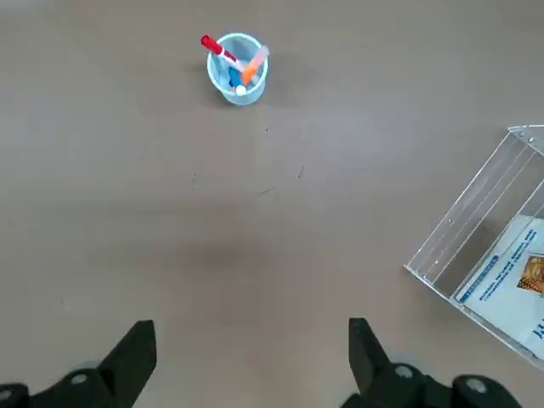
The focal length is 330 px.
How far back from the lens is the spot at pixel [325, 195]? No need to be exact.
=> 0.61 m.
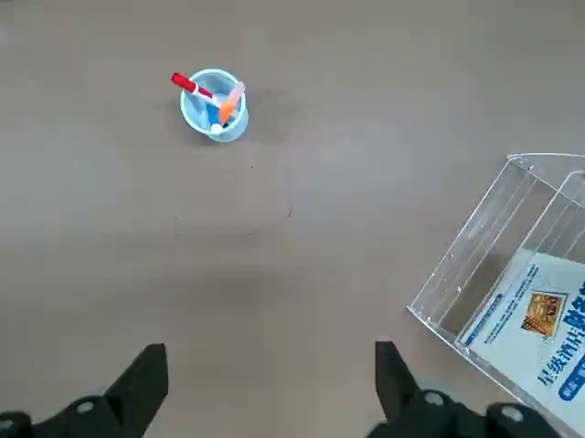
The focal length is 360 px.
How far back from the lens is the spot at pixel [422, 88]? No need to be exact.
=> 0.59 m.
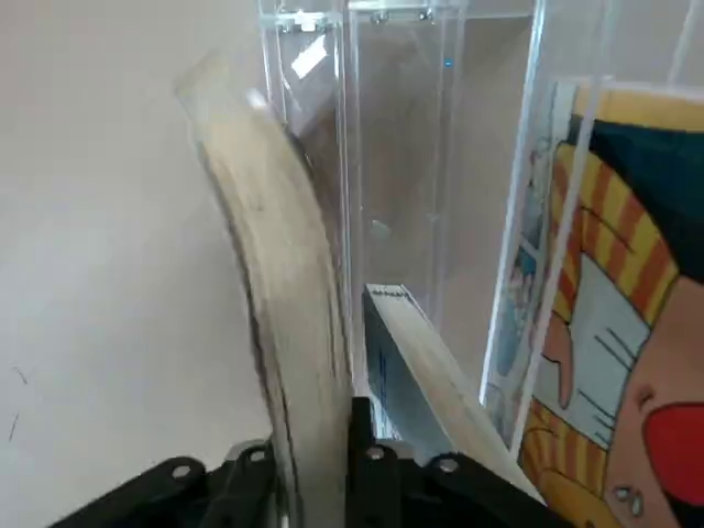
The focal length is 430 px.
How far back from the lens is the colourful cartoon cover near [616, 319]? No need to be exact.
=> 0.10 m.
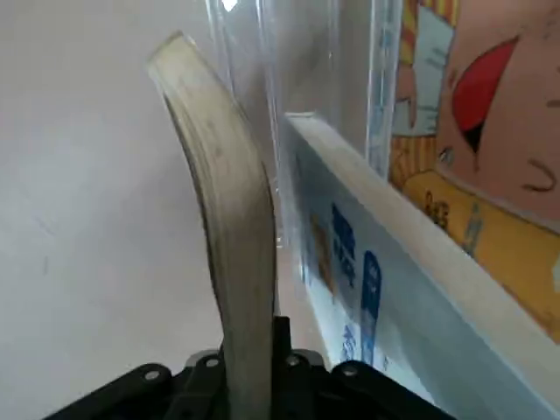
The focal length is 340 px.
How far back from the lens is the white-and-blue book near [376, 290]? No need to be exact.
=> 0.15 m.
